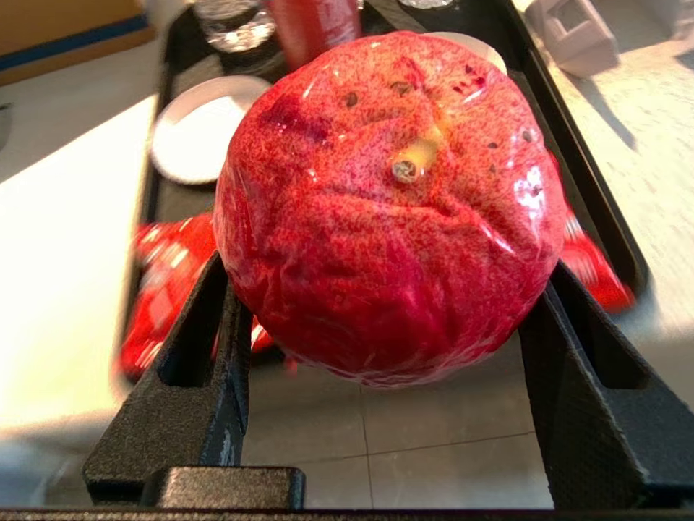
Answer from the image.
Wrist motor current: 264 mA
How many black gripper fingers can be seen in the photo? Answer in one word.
Two
I need the actual distance from the black tray at column 593, row 181 to the point at column 176, row 126, not the on-screen one.
Roughly 34.1 cm
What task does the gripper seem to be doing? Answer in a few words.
Picking up a round red object
depth of the black tray at column 593, row 181
Roughly 29.0 cm
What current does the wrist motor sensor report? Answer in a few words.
264 mA
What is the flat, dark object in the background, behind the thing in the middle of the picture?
It is a black tray.
